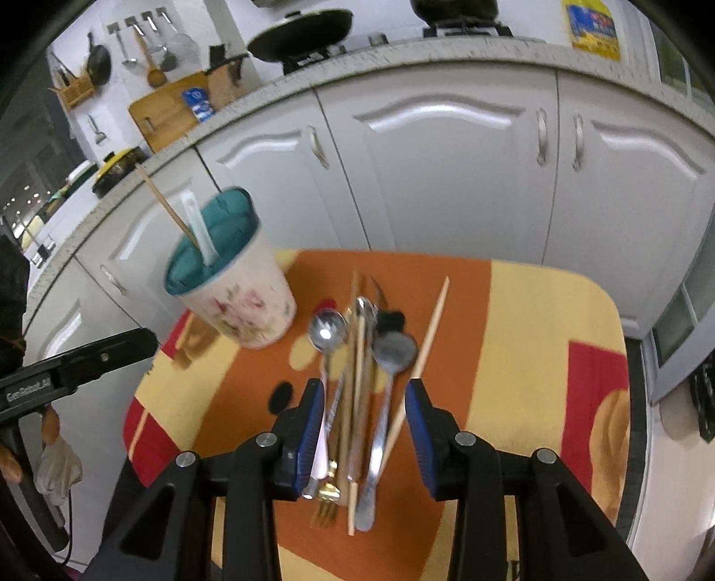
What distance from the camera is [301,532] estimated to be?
166 millimetres

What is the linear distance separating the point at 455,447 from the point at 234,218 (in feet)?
0.990

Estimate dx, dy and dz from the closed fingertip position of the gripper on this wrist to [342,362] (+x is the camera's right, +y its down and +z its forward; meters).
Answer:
(-0.018, 0.007, 0.128)

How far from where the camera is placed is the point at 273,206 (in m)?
0.723

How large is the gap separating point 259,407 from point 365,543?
16.1 cm

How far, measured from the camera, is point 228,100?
0.737 metres

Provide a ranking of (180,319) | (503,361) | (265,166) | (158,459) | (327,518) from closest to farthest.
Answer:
(327,518)
(503,361)
(158,459)
(180,319)
(265,166)

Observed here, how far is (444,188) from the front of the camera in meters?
0.500

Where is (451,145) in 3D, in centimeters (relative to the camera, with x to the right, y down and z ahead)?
(16.9, -31.6, 41.6)

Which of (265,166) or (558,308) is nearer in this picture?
(558,308)

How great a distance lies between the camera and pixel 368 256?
34.1cm

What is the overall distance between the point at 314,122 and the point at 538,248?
555 millimetres

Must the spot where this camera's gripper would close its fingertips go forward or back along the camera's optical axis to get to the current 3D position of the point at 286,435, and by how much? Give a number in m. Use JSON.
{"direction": "back", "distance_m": 0.047}

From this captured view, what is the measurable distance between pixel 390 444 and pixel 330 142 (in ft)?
1.857

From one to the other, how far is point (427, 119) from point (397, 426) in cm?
48.7

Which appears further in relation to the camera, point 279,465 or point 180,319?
point 180,319

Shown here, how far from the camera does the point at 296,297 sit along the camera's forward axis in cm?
33.3

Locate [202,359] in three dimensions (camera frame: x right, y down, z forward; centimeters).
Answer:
(-20.6, 5.5, 31.6)

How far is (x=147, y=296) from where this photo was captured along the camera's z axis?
58.9cm

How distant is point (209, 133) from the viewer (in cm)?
53.7

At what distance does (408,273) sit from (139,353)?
26.8 centimetres

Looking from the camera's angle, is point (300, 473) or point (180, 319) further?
point (180, 319)

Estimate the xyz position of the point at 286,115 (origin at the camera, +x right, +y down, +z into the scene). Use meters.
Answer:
(-0.158, -0.436, 0.466)

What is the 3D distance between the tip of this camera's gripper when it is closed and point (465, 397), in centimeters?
11.5

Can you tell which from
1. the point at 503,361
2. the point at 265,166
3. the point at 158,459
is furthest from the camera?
the point at 265,166

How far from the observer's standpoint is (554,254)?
496mm

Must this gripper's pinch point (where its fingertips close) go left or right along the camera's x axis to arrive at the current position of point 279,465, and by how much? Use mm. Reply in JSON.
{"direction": "left", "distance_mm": 25}
